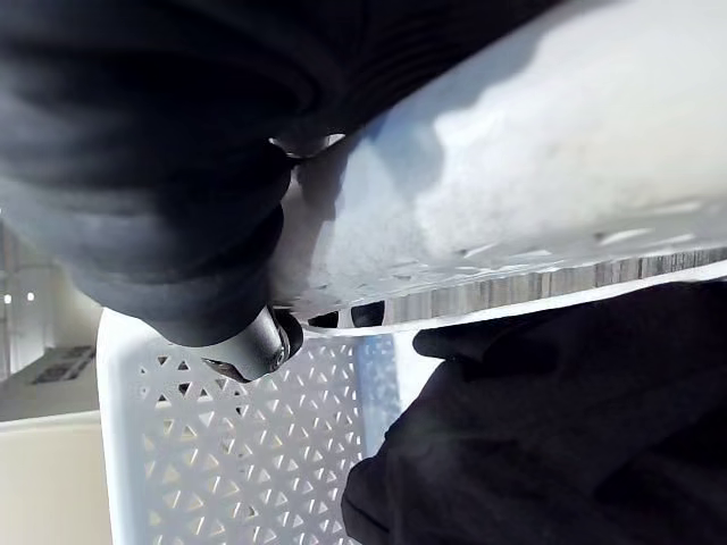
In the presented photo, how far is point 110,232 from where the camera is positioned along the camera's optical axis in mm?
54

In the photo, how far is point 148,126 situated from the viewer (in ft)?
0.13

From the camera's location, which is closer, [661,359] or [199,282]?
[199,282]

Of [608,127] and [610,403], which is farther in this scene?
[610,403]

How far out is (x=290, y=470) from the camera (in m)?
0.21

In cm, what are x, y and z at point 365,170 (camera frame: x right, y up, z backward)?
(0.2, 2.3, -6.8)

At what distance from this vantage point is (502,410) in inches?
6.62

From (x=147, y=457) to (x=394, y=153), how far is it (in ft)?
0.58

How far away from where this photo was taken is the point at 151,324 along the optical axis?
76 millimetres

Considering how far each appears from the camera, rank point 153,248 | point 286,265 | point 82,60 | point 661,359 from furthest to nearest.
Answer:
point 661,359 → point 286,265 → point 153,248 → point 82,60

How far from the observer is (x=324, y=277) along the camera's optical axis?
8.8cm

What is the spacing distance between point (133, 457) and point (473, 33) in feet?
0.65

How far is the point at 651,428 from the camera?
0.13m

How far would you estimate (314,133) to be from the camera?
76 mm

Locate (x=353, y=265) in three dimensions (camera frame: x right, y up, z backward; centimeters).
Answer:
(0.0, 0.5, -8.1)

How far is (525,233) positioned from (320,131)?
1.89 inches

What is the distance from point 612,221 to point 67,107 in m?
0.08
